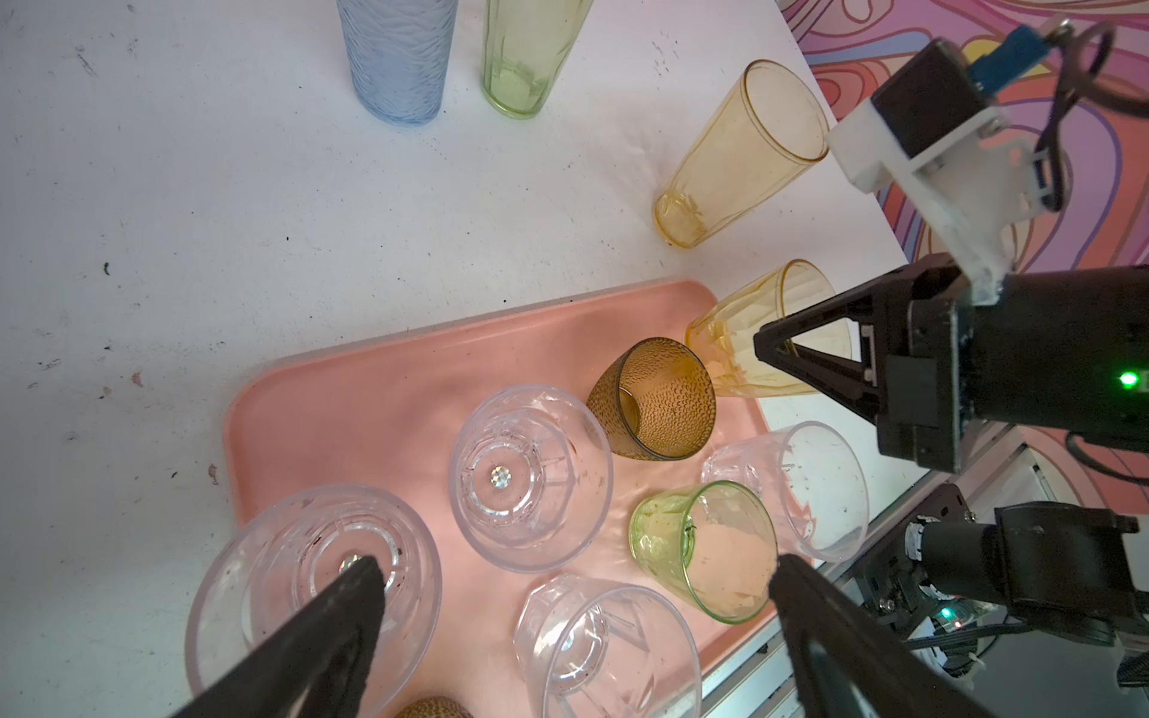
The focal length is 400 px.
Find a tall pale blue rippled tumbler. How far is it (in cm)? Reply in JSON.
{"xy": [397, 33], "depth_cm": 25.4}
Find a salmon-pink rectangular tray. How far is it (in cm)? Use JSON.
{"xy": [356, 414], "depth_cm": 25.4}
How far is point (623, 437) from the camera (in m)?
0.24
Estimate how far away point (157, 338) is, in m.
0.23
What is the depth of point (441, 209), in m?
0.32
